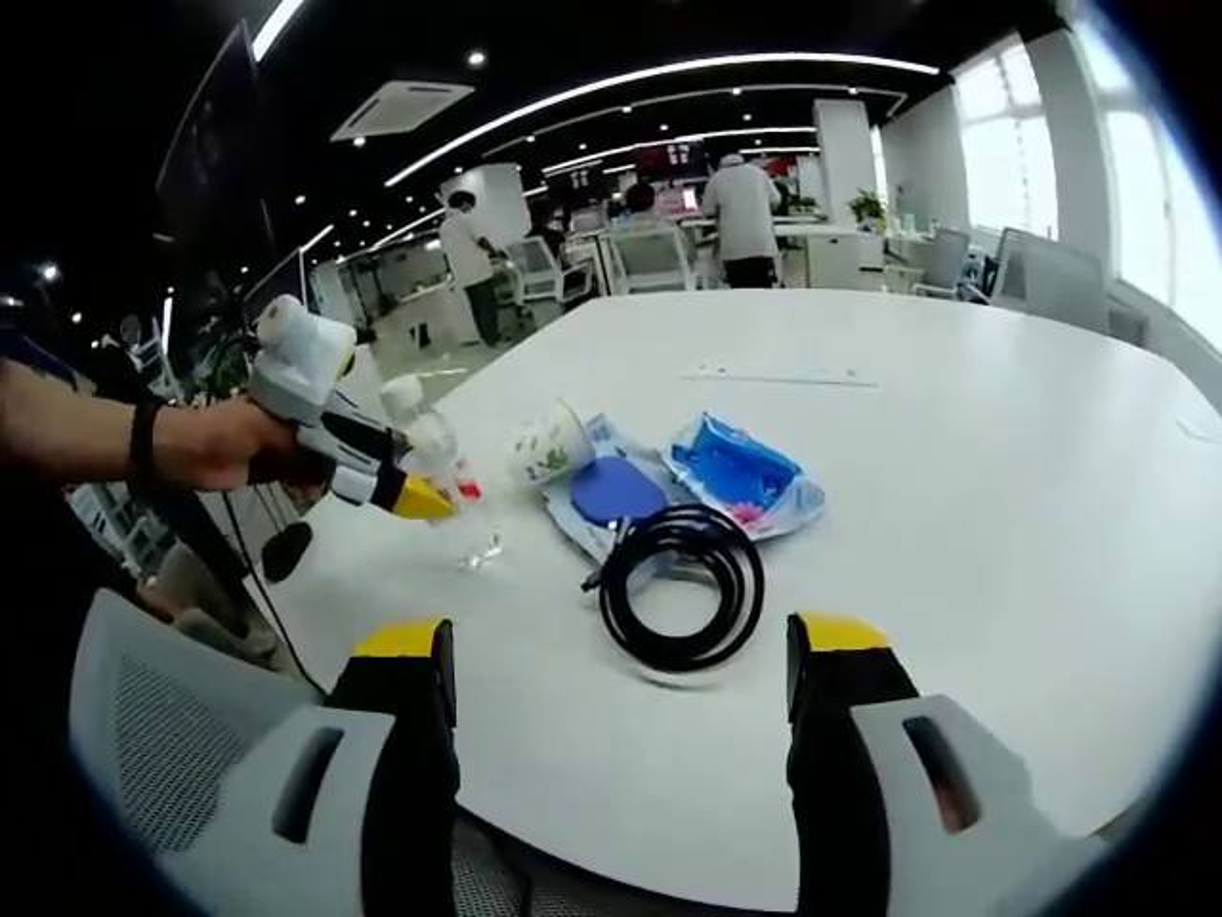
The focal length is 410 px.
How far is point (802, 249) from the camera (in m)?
2.733
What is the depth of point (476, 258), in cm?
317.8
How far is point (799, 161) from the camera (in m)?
4.096
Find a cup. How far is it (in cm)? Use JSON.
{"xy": [554, 447], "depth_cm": 38.1}
